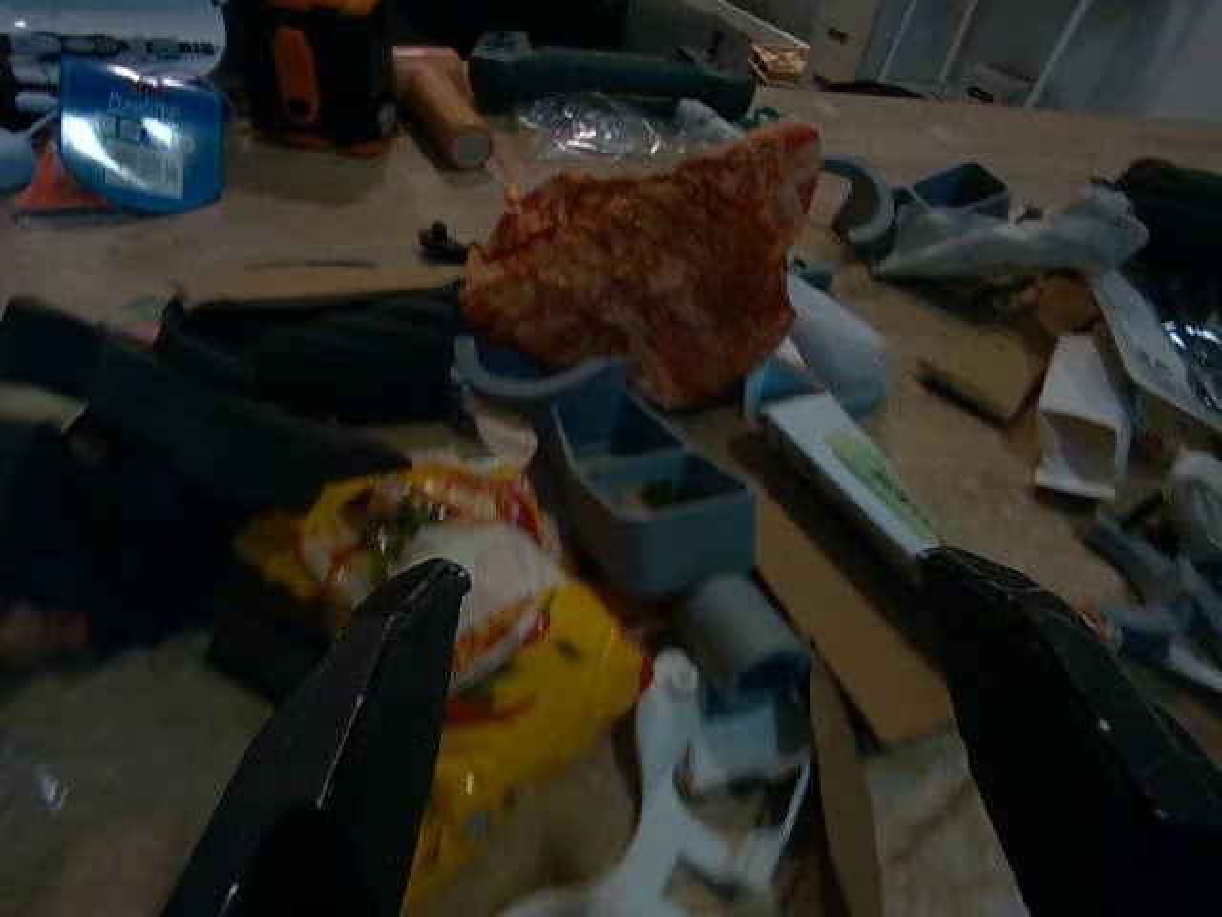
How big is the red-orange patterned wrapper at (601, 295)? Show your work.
Physical span ≈ 12.8 cm
Edges: (473, 325), (791, 251)
Span in pixels = √((791 - 473)² + (325 - 251)²) = 326 px
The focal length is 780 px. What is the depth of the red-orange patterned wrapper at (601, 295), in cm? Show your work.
Distance from the camera = focal length · physical span / span in pixels = 780 · 12.8 / 326 = 30.6 cm
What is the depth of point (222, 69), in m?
0.45
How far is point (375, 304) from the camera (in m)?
0.31
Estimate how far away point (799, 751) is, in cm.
21.1
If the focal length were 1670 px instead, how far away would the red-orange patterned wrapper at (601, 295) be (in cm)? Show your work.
Distance from the camera = focal length · physical span / span in pixels = 1670 · 12.8 / 326 = 65.6 cm
